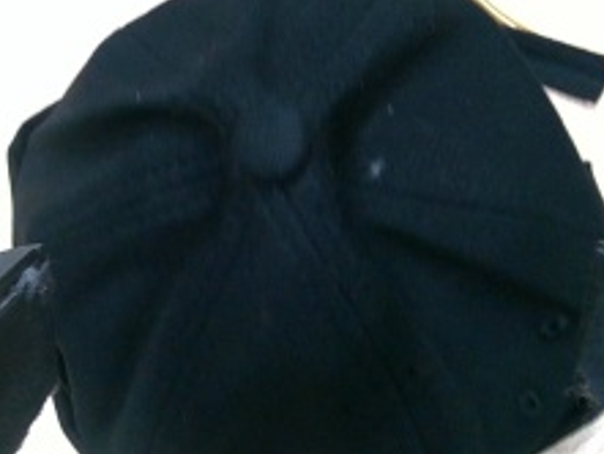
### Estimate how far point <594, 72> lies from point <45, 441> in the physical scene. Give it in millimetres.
249 mm

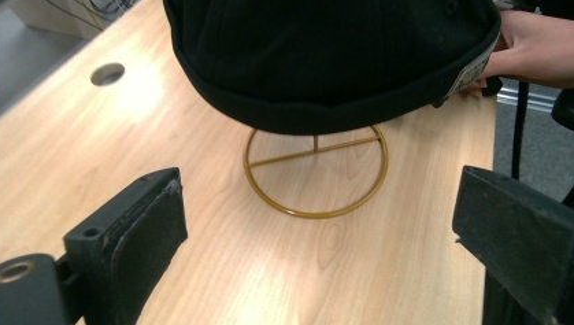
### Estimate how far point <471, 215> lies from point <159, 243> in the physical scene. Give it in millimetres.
89 mm

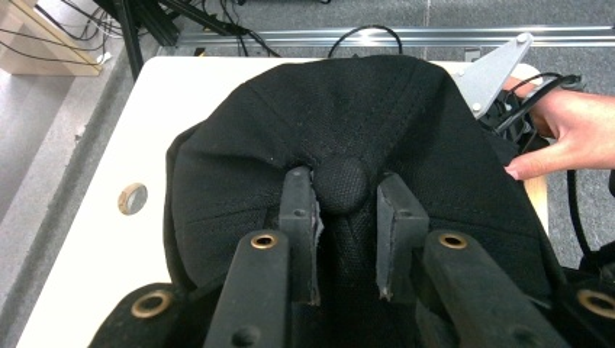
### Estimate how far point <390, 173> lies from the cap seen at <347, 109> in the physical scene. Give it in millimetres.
32 mm

